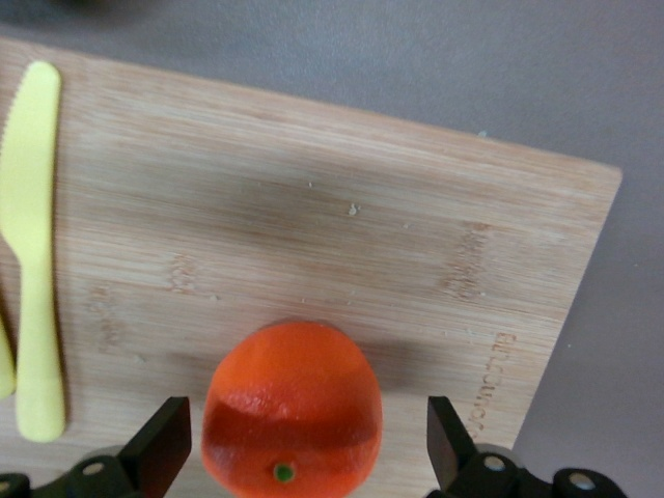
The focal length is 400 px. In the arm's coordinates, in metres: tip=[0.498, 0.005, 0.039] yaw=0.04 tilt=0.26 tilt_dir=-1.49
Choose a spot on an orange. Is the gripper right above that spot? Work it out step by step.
Orange: pixel (294, 415)
Going straight down, the gripper lands at: (310, 405)
Gap right in the picture ≈ -0.003 m
Gap up in the picture ≈ 0.015 m, ignoring height (the point only appears below the landing spot because of the viewpoint)
Picture right, in the arm's axes = (cos(yaw), sin(yaw)) = (cos(0.04), sin(0.04)) = (0.999, 0.040)
Picture up, in the arm's axes = (-sin(yaw), cos(yaw)) = (-0.040, 0.999)
Move = gap right * picture right + gap up * picture up = -0.003 * (0.999, 0.040) + 0.015 * (-0.040, 0.999) = (-0.004, 0.015) m
Target = tip + move = (0.498, 0.005) + (-0.004, 0.015) = (0.494, 0.020) m
Length of the move = sqrt((-0.004)^2 + 0.015^2) = 0.016 m
Lined up (within 0.02 m)? 0.016 < 0.02, so yes
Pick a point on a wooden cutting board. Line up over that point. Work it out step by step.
Wooden cutting board: pixel (224, 210)
Going straight down, the gripper lands at: (310, 405)
Gap right in the picture ≈ -0.033 m
Gap up in the picture ≈ 0.075 m
Picture right, in the arm's axes = (cos(yaw), sin(yaw)) = (cos(0.04), sin(0.04)) = (0.999, 0.040)
Picture up, in the arm's axes = (-sin(yaw), cos(yaw)) = (-0.040, 0.999)
Move = gap right * picture right + gap up * picture up = -0.033 * (0.999, 0.040) + 0.075 * (-0.040, 0.999) = (-0.036, 0.074) m
Target = tip + move = (0.498, 0.005) + (-0.036, 0.074) = (0.462, 0.079) m
Length of the move = sqrt((-0.036)^2 + 0.074^2) = 0.082 m
Lined up before the move (within 0.02 m)? 0.082 >= 0.02, so no
